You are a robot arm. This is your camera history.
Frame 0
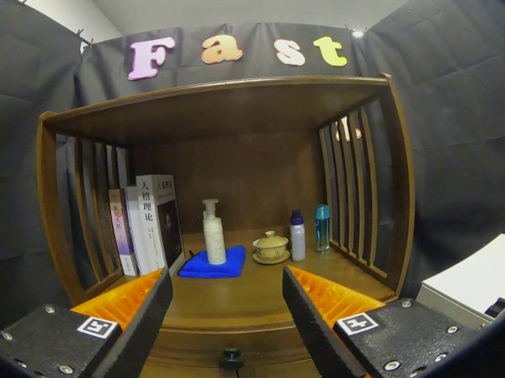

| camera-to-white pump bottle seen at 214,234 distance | 51.2 cm |
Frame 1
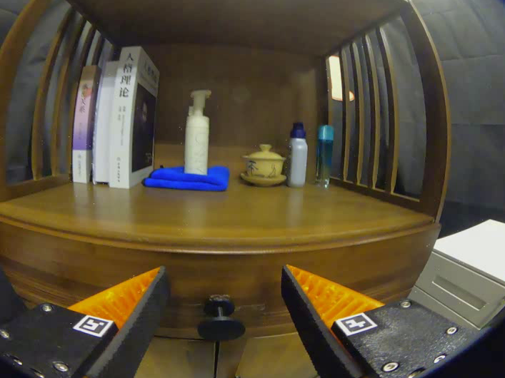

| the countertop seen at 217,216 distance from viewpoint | 24.6 cm |
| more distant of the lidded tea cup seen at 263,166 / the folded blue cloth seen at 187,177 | the lidded tea cup |
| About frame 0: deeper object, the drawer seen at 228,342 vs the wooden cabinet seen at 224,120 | the wooden cabinet |
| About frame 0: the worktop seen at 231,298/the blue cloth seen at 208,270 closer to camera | the worktop |
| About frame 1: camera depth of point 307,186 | 45.4 cm |
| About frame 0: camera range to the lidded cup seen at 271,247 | 51.3 cm |
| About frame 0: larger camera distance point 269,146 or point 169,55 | point 169,55 |
